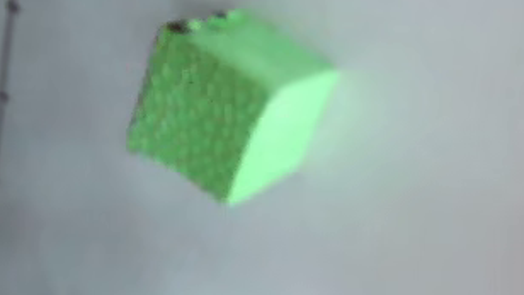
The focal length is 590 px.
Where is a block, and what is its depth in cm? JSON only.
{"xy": [235, 94], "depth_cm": 12.4}
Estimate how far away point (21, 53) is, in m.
0.206
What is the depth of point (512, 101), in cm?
12.3
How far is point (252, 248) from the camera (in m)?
0.177
